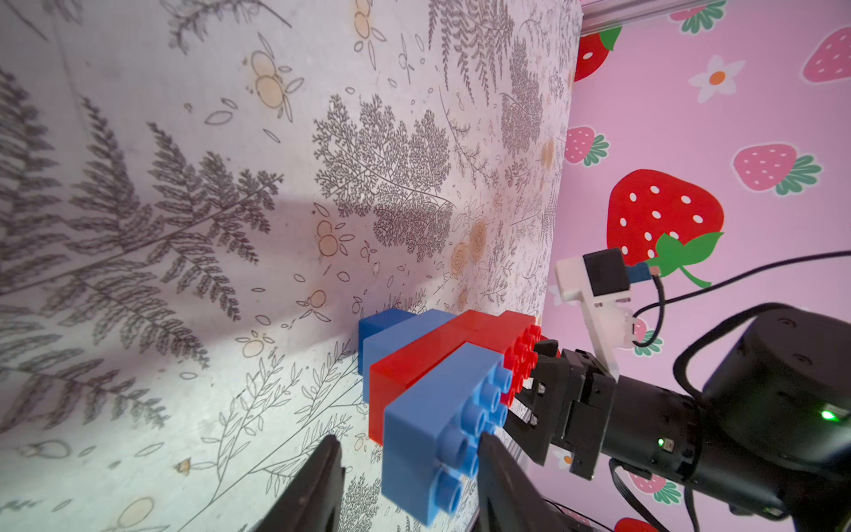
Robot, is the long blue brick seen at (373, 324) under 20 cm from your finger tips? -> Yes.
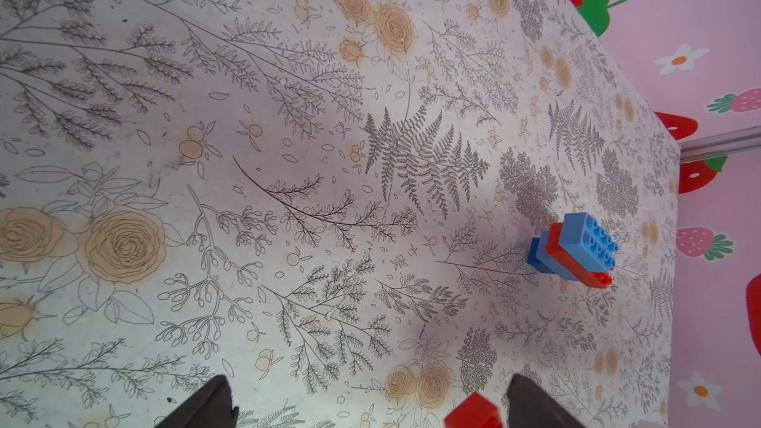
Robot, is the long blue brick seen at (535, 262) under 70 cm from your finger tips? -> Yes.
